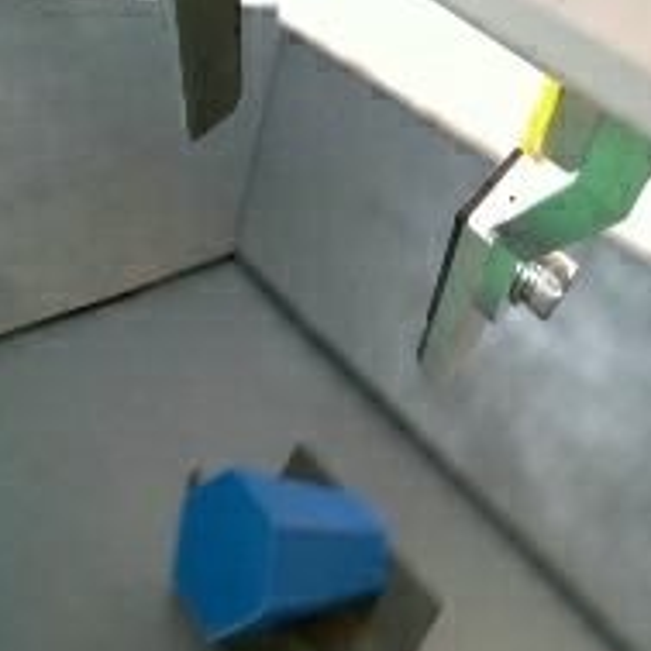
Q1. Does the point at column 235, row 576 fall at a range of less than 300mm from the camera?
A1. yes

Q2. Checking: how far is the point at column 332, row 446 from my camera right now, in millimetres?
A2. It's about 437mm away.

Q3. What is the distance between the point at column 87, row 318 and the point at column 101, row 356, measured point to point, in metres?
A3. Estimated: 0.039m.

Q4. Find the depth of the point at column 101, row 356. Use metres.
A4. Its depth is about 0.423m.

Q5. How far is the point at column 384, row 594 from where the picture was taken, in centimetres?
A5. Around 33.3cm.

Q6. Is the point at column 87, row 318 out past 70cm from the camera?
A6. no

